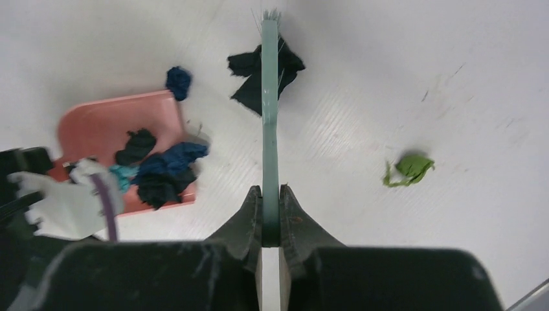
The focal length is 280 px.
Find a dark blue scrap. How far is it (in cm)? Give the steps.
Pixel: (178, 76)
Opposite edges: (174, 95), (181, 68)
Apparent size = sqrt((181 - 174)^2 + (95 - 68)^2) = 28 px
Real size ≈ 3.3 cm
Distance from the camera = focal length * real size / apparent size = 280 * 3.3 / 28 = 33.0 cm
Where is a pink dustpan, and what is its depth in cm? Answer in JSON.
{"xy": [96, 123], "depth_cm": 35.7}
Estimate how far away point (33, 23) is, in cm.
32.5
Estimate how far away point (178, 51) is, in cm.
31.9
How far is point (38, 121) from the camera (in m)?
0.364
